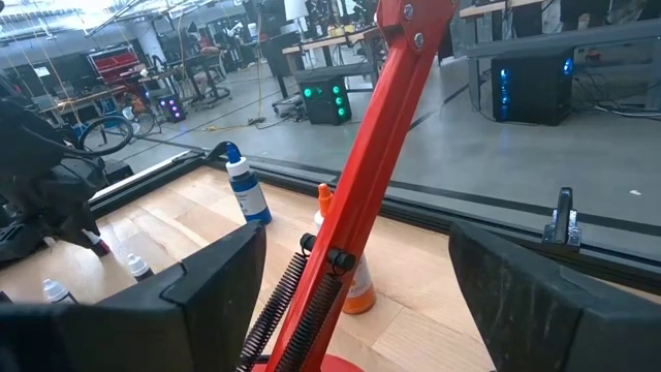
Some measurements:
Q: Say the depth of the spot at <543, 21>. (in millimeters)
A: 2507mm
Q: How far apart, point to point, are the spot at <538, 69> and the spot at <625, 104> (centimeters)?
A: 69cm
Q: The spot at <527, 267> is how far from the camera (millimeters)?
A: 72mm
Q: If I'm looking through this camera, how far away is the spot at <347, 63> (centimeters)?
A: 351cm
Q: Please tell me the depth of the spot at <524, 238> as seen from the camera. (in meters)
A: 0.29m
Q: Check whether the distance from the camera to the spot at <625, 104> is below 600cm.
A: yes
